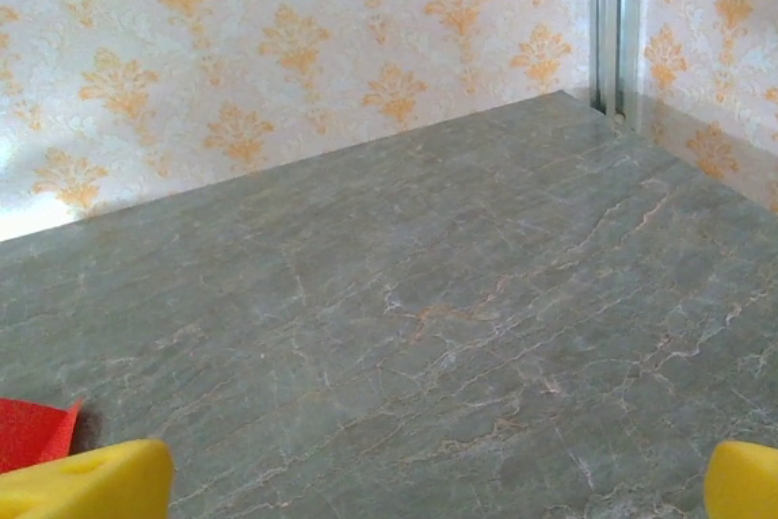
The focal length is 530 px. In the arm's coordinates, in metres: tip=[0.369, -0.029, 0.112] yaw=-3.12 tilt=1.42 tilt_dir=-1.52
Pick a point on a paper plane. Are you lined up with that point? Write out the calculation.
Paper plane: pixel (34, 431)
Spot straight below the gripper: below the picture
Error right in the picture ≈ -0.208 m
Error up in the picture ≈ 0.102 m
Picture right, in the arm's axes = (cos(yaw), sin(yaw)) = (cos(-3.12), sin(-3.12)) = (-1.000, -0.022)
Picture up, in the arm's axes = (-sin(yaw), cos(yaw)) = (0.022, -1.000)
Move = error right * picture right + error up * picture up = -0.208 * (-1.000, -0.022) + 0.102 * (0.022, -1.000) = (0.210, -0.097) m
Target = tip + move = (0.369, -0.029) + (0.210, -0.097) = (0.579, -0.126) m
Length of the move = sqrt(0.210^2 + (-0.097)^2) = 0.231 m
Lined up (within 0.02 m)? 0.231 >= 0.02, so no
